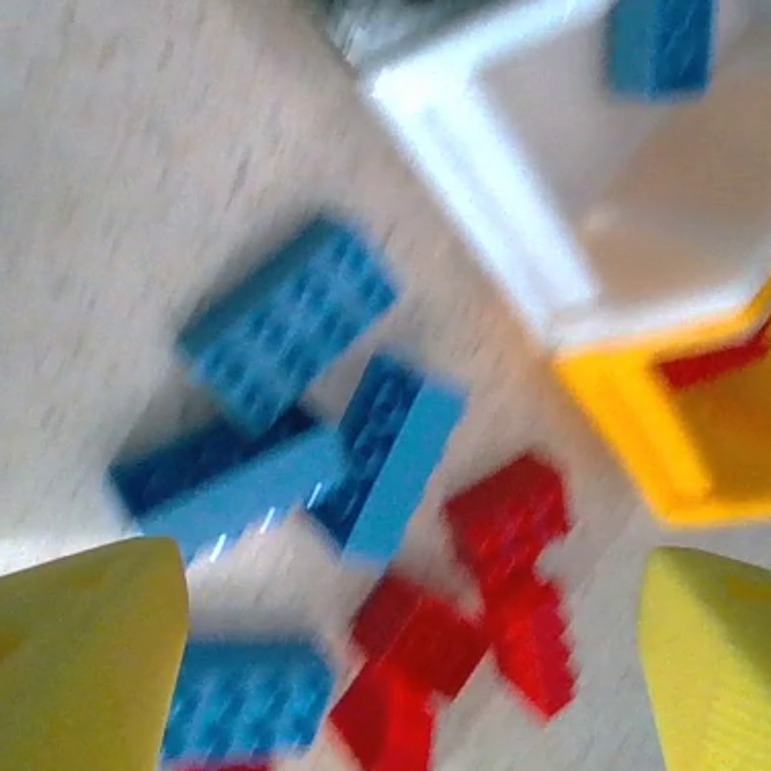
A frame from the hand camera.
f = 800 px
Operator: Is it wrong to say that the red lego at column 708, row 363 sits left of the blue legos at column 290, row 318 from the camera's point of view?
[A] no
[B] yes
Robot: B
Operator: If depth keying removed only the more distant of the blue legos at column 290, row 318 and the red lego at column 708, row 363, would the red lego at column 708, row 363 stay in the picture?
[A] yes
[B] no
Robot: B
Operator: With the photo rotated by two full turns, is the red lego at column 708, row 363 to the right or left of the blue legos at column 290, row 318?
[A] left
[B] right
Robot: B
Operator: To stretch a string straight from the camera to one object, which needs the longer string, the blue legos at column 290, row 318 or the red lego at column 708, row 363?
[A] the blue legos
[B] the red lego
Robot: B
